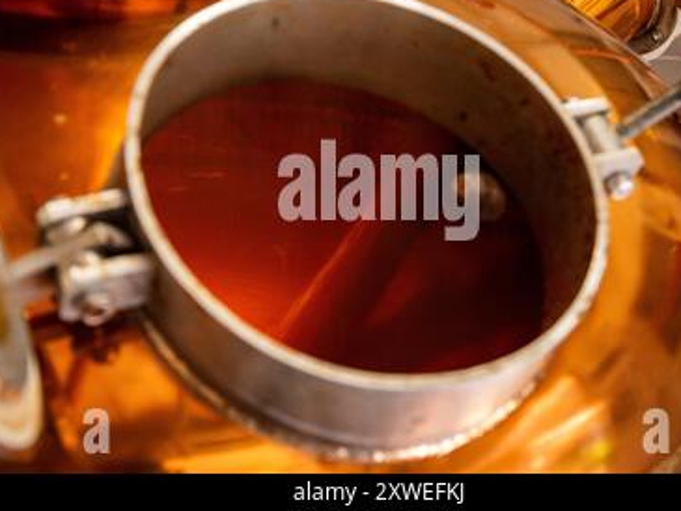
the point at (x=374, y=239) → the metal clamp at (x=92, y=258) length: 0.33 metres
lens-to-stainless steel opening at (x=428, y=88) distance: 1.29 metres
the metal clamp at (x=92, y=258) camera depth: 1.07 metres
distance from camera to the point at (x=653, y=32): 1.94 metres
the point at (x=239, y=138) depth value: 1.28 metres
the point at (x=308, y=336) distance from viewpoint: 1.28 metres
